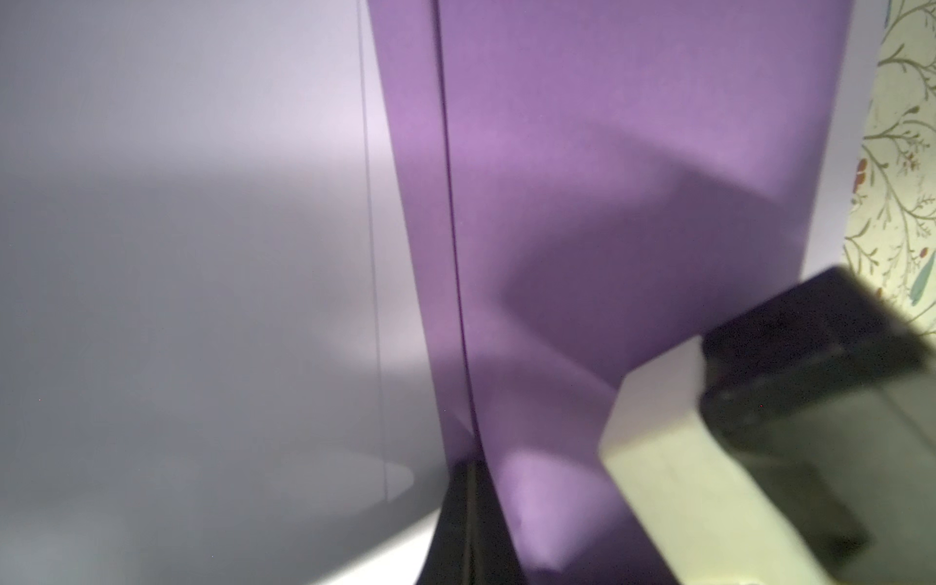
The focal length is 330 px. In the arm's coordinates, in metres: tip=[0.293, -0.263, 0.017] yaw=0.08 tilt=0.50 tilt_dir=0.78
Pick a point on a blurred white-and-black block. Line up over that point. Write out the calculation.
Blurred white-and-black block: pixel (709, 455)
Going straight down, the gripper lands at: (462, 468)
Offset right in the image ≈ 0.020 m
Offset up in the image ≈ 0.033 m
Image right, in the arm's axes = (cos(yaw), sin(yaw)) = (cos(0.08), sin(0.08)) = (0.997, 0.080)
Image up, in the arm's axes = (-sin(yaw), cos(yaw)) = (-0.080, 0.997)
Move = offset right × image right + offset up × image up = 0.020 × (0.997, 0.080) + 0.033 × (-0.080, 0.997) = (0.017, 0.035) m
Target = tip + move = (0.293, -0.263) + (0.017, 0.035) = (0.310, -0.228) m
Length of the move = √(0.017² + 0.035²) = 0.039 m
Lined up before moving (within 0.02 m)? 0.039 ≥ 0.02, so no
